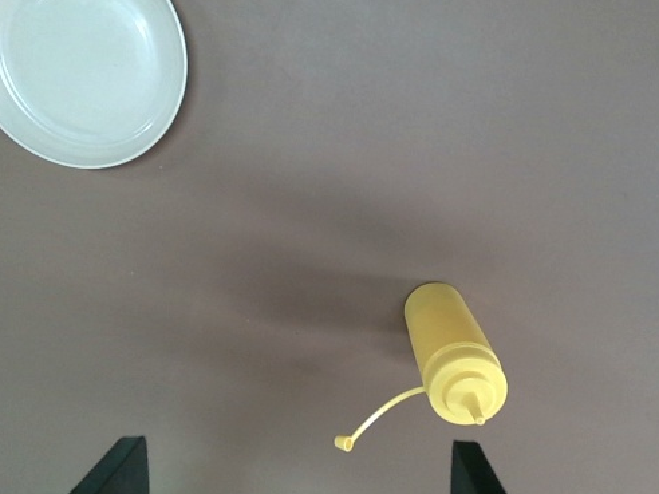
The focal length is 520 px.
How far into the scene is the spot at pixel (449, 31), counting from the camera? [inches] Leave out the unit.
18.7
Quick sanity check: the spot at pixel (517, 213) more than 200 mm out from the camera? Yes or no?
yes
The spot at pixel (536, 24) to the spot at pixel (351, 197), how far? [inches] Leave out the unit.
9.1
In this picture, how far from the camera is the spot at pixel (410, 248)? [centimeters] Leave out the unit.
53.4
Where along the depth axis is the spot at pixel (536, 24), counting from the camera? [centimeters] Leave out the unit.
47.2
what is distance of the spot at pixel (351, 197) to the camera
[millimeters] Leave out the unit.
519
